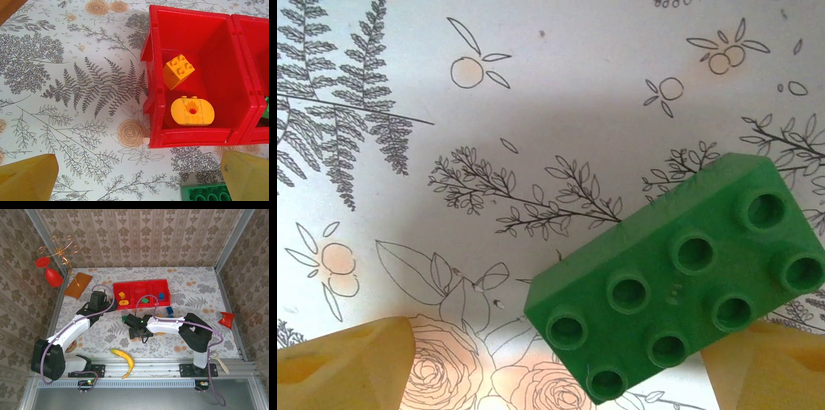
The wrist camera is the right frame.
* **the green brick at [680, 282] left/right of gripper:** Right.
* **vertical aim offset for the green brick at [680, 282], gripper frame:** Up: 0.025 m.
